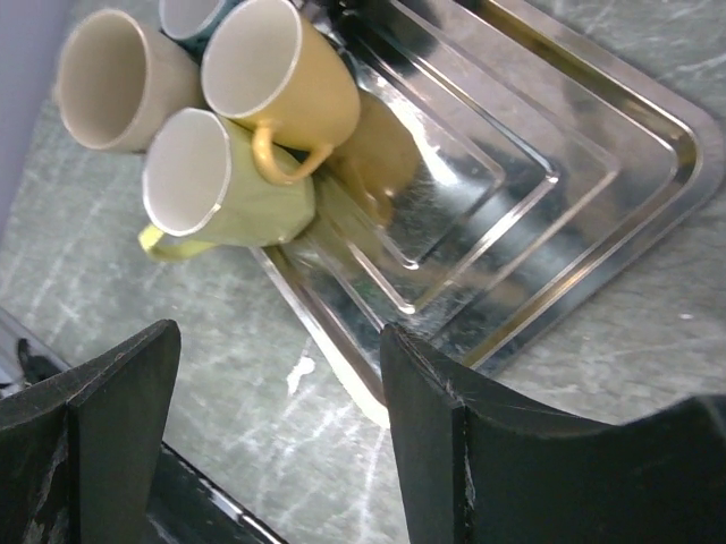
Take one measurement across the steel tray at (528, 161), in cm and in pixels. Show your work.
Real size ≈ 26.3 cm
Edges: (278, 286), (583, 38)
Size in the image = sqrt((583 - 278)^2 + (286 - 38)^2) = 393 px
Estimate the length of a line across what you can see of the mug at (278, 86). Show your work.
Real size ≈ 7.9 cm
Edges: (235, 120), (330, 46)
Size in the image = sqrt((330 - 235)^2 + (120 - 46)^2) = 120 px
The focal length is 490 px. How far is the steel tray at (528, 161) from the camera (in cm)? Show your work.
Depth = focal length * real size / size in the image = 490 * 26.3 / 393 = 32.8 cm
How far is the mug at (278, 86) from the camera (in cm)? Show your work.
Depth = focal length * real size / size in the image = 490 * 7.9 / 120 = 32.3 cm
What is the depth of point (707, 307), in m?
0.25
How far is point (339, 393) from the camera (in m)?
0.36
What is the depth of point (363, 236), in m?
0.37
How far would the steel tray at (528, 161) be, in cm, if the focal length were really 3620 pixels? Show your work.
Depth = focal length * real size / size in the image = 3620 * 26.3 / 393 = 242.3 cm
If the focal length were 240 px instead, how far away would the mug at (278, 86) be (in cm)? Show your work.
Depth = focal length * real size / size in the image = 240 * 7.9 / 120 = 15.8 cm
